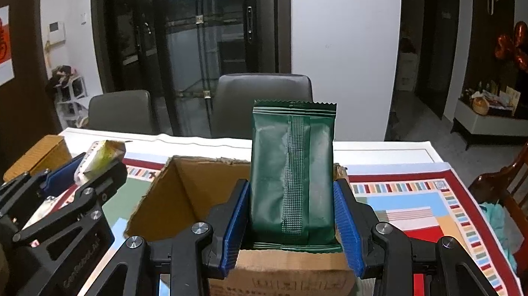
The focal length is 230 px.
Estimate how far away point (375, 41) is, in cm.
111.5
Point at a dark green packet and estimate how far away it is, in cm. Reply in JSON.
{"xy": [292, 133], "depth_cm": 13.0}
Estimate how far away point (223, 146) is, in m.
0.590
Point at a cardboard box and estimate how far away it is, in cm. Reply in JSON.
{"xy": [272, 279], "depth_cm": 15.9}
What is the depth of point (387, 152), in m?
0.558
